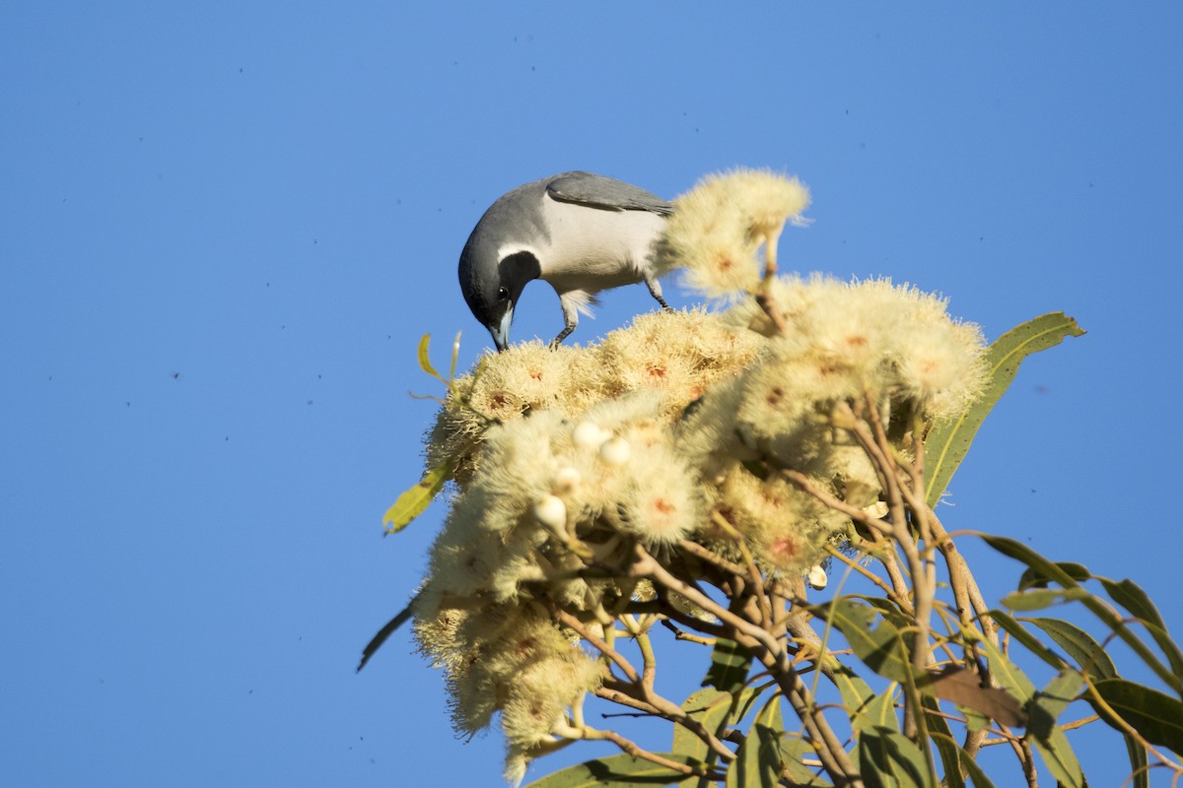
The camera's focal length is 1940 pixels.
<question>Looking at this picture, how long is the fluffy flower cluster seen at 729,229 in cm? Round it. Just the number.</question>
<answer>8</answer>
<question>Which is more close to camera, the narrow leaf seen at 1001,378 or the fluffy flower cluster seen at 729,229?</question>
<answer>fluffy flower cluster</answer>
